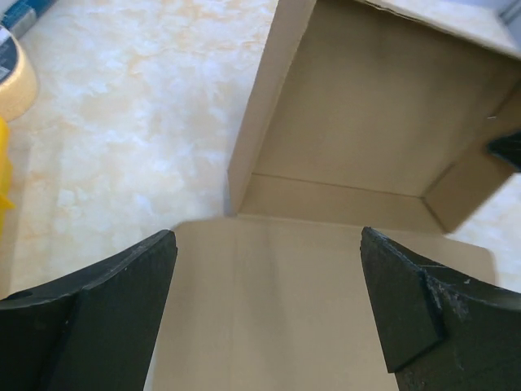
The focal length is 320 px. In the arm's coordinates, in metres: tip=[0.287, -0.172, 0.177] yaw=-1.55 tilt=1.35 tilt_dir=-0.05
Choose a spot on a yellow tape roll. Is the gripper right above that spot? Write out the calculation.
Yellow tape roll: at (19, 83)
Where the gripper would land: (218, 289)
Offset right in the image: about -0.196 m
Offset up in the image: about 0.167 m
Image right, in the arm's axes = (cos(yaw), sin(yaw)) = (cos(-1.55), sin(-1.55)) = (0.021, -1.000)
Image up, in the arm's axes = (-sin(yaw), cos(yaw)) = (1.000, 0.021)
Move = offset right * image right + offset up * image up = -0.196 * (0.021, -1.000) + 0.167 * (1.000, 0.021) = (0.163, 0.200) m
Goal = tip + move = (0.287, -0.172) + (0.163, 0.200) = (0.450, 0.028) m
Length of the move = sqrt(0.163^2 + 0.200^2) = 0.258 m
Lined up (within 0.02 m)? 0.258 >= 0.02, so no
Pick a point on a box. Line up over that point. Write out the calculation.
Box: at (377, 106)
Where the gripper would land: (218, 289)
Offset right in the image: about 0.122 m
Offset up in the image: about 0.157 m
Image right, in the arm's axes = (cos(yaw), sin(yaw)) = (cos(-1.55), sin(-1.55)) = (0.021, -1.000)
Image up, in the arm's axes = (-sin(yaw), cos(yaw)) = (1.000, 0.021)
Move = offset right * image right + offset up * image up = 0.122 * (0.021, -1.000) + 0.157 * (1.000, 0.021) = (0.160, -0.119) m
Goal = tip + move = (0.287, -0.172) + (0.160, -0.119) = (0.447, -0.291) m
Length of the move = sqrt(0.160^2 + (-0.119)^2) = 0.199 m
Lined up already (within 0.02 m)? 0.199 >= 0.02, so no
